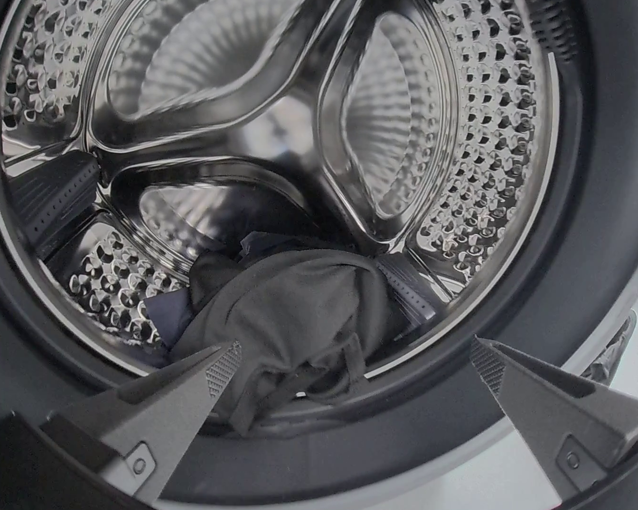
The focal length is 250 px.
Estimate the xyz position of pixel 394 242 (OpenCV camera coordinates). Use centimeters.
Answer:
(12.3, -1.9, 39.2)

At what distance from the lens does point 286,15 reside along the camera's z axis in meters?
0.185

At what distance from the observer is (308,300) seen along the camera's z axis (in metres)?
0.147

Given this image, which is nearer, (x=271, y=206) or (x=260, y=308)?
(x=260, y=308)

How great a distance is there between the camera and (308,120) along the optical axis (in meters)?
0.243

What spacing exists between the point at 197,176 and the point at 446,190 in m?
0.334

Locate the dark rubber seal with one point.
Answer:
[617, 170]

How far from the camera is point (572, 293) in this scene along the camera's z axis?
9.4 cm

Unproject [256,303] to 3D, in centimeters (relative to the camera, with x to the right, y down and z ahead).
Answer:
(-3.7, 2.9, 14.6)

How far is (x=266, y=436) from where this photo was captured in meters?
0.139

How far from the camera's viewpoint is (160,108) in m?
0.225

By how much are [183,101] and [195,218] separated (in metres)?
0.149

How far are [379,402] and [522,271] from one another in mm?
130

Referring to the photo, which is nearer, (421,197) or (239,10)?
(239,10)

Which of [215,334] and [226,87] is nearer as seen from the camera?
[215,334]

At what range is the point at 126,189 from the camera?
270 millimetres

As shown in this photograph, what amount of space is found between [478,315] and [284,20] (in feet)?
1.075

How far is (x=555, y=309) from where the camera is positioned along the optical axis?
0.338ft
